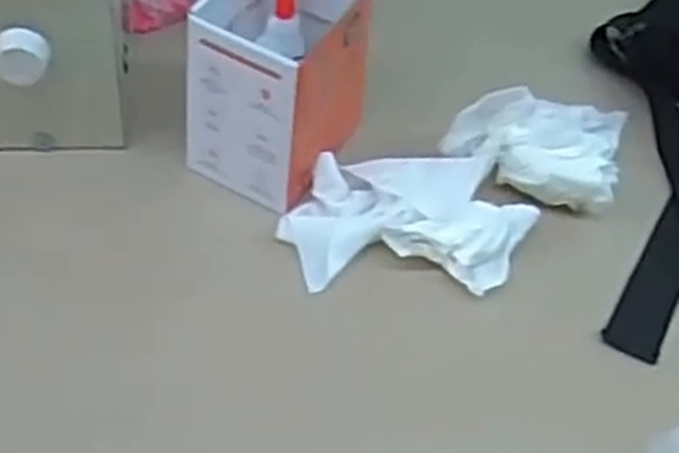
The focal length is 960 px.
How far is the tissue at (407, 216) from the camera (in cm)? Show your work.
Opposite edges: (279, 219), (534, 224)
Physical span ~ 12.4 cm
Span in the image = sqrt((534 - 279)**2 + (224 - 219)**2) = 255 px
Distance from the camera = focal length * physical span / span in the image = 960 * 12.4 / 255 = 46.7 cm
